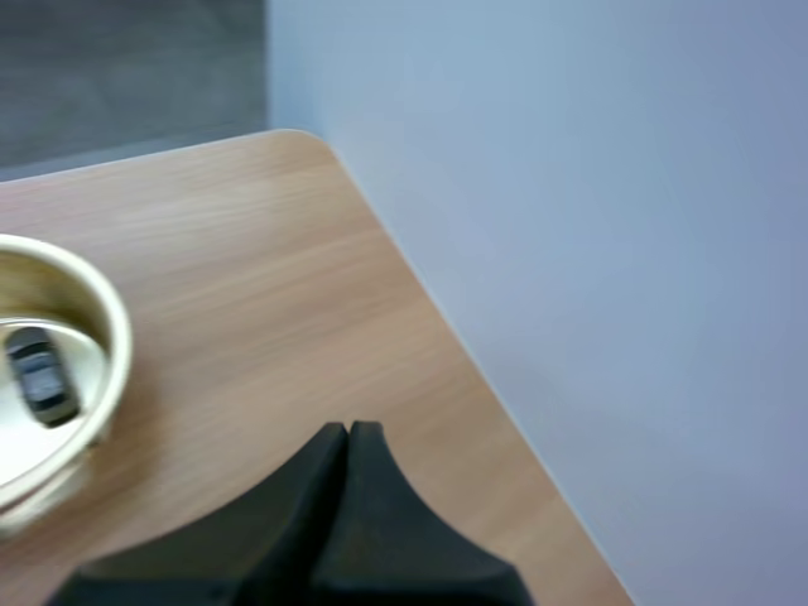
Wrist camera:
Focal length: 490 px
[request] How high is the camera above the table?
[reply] 36 cm
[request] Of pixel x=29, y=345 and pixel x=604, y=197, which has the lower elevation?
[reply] pixel x=29, y=345
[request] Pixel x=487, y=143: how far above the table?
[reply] 19 cm
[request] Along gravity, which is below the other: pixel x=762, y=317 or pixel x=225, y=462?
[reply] pixel x=225, y=462
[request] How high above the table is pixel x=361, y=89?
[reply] 13 cm
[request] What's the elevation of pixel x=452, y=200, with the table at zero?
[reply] 13 cm
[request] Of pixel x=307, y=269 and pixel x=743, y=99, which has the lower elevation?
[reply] pixel x=307, y=269
